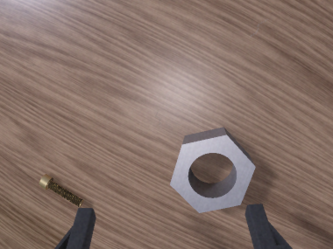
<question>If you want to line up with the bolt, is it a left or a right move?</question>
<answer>Horizontally, the bolt is offset from the gripper to the left.</answer>
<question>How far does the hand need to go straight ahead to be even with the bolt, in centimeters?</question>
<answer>In the pointing direction, the distance still to close between the jaws and the bolt is 4.5 cm.</answer>
